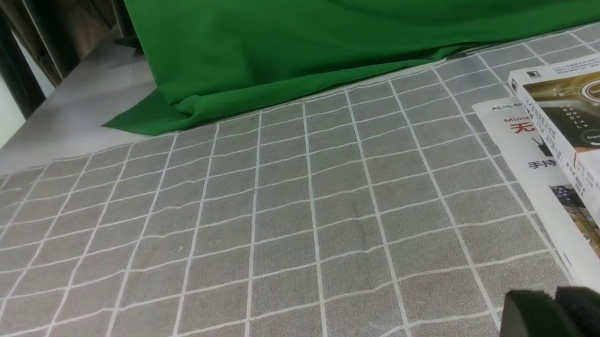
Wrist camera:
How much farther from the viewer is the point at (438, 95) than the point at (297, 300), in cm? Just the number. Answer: 18.0
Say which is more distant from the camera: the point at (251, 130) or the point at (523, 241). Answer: point at (251, 130)
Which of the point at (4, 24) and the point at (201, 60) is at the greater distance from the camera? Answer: point at (4, 24)
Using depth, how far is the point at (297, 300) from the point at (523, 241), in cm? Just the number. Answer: 13.9
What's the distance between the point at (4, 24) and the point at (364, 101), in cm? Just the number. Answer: 63.2
